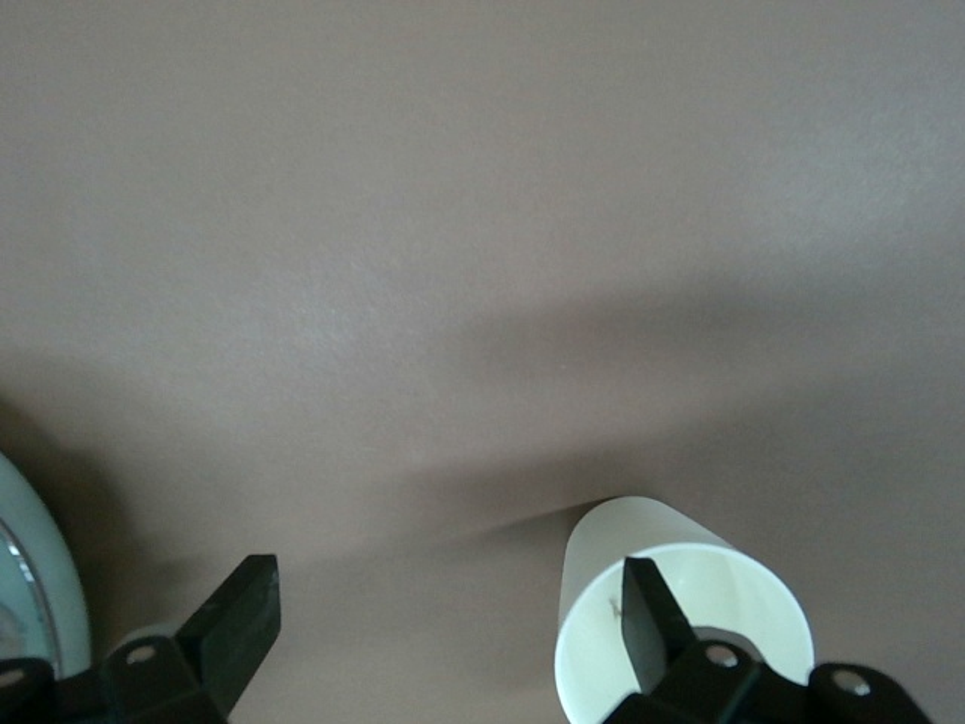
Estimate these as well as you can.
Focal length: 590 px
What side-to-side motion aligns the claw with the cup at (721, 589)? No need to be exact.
10 cm to the right

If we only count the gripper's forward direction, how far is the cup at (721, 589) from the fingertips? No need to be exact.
6 cm

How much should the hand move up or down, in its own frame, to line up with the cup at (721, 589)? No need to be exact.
3 cm down

